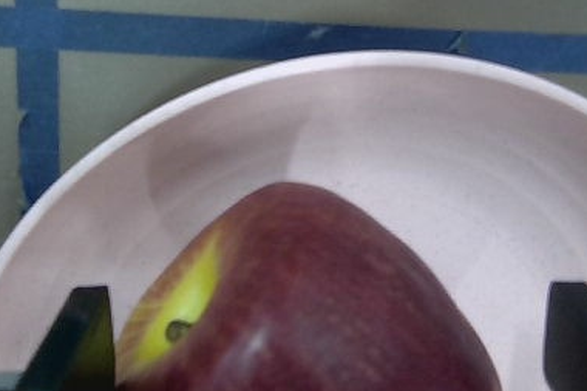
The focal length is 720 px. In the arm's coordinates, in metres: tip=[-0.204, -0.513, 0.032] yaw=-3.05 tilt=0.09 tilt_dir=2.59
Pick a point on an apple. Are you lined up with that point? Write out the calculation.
Apple: at (301, 365)
Going straight down, the gripper lands at: (327, 305)
Error right in the picture ≈ -0.009 m
Error up in the picture ≈ 0.010 m, after correcting for the viewing angle (in raw pixels, the point is below the landing spot)
Picture right, in the arm's axes = (cos(yaw), sin(yaw)) = (cos(-3.05), sin(-3.05)) = (-0.996, -0.091)
Picture up, in the arm's axes = (-sin(yaw), cos(yaw)) = (0.091, -0.996)
Move = error right × picture right + error up × picture up = -0.009 × (-0.996, -0.091) + 0.010 × (0.091, -0.996) = (0.010, -0.009) m
Target = tip + move = (-0.204, -0.513) + (0.010, -0.009) = (-0.194, -0.522) m
Length of the move = √(0.010² + (-0.009)²) = 0.013 m
Lined up (within 0.02 m)? 0.013 < 0.02, so yes
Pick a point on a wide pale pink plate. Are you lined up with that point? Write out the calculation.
Wide pale pink plate: at (518, 187)
Going straight down, the gripper lands at: (327, 305)
Error right in the picture ≈ 0.052 m
Error up in the picture ≈ 0.017 m
Picture right, in the arm's axes = (cos(yaw), sin(yaw)) = (cos(-3.05), sin(-3.05)) = (-0.996, -0.091)
Picture up, in the arm's axes = (-sin(yaw), cos(yaw)) = (0.091, -0.996)
Move = error right × picture right + error up × picture up = 0.052 × (-0.996, -0.091) + 0.017 × (0.091, -0.996) = (-0.050, -0.022) m
Target = tip + move = (-0.204, -0.513) + (-0.050, -0.022) = (-0.254, -0.535) m
Length of the move = √((-0.050)² + (-0.022)²) = 0.055 m
Lined up (within 0.02 m)? 0.055 ≥ 0.02, so no
